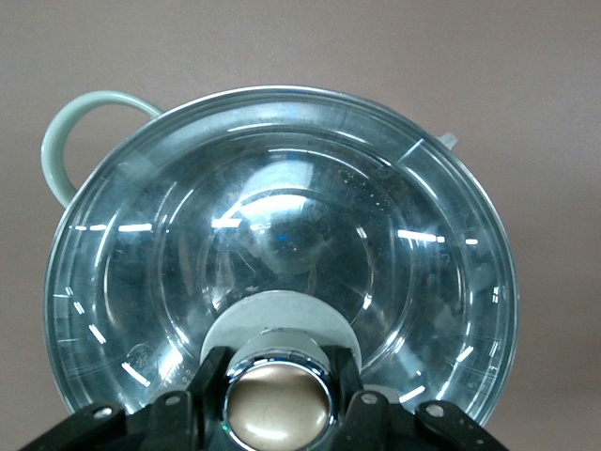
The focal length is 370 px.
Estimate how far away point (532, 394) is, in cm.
34.8
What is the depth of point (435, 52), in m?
0.291
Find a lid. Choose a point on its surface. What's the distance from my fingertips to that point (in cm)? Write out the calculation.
Where the fingertips would meet: at (280, 367), depth ≈ 16.4 cm
Lid: at (303, 190), depth ≈ 20.3 cm
Ahead = object depth - fingertip depth = 20.3 - 16.4 = 3.9 cm
Right of the fingertips ≈ 1.1 cm
Down from the fingertips ≈ -8.4 cm
Total distance = √(ahead² + right² + down²) = √(3.9² + 1.1² + (-8.4)²) = 9.3 cm
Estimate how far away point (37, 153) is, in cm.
29.7
